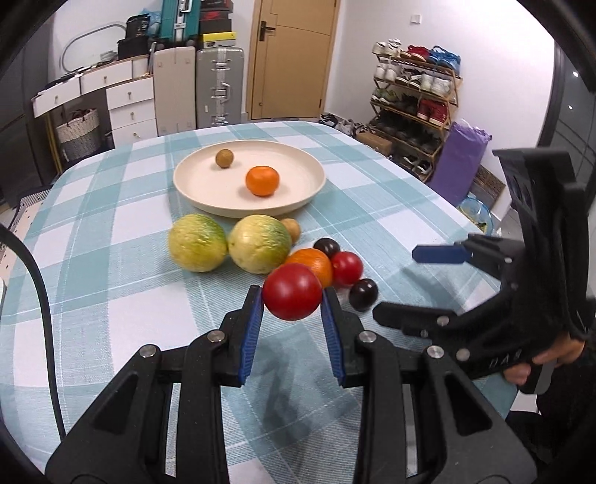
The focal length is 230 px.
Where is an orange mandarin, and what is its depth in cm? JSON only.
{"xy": [262, 180], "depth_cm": 30.7}
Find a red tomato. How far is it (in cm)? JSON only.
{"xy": [292, 292], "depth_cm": 11.4}
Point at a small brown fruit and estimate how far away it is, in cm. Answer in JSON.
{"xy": [225, 158], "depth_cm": 36.2}
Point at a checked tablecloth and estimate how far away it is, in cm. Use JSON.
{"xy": [112, 290], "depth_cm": 18.0}
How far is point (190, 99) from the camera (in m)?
1.463
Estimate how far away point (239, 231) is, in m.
0.200
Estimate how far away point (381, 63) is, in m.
1.520
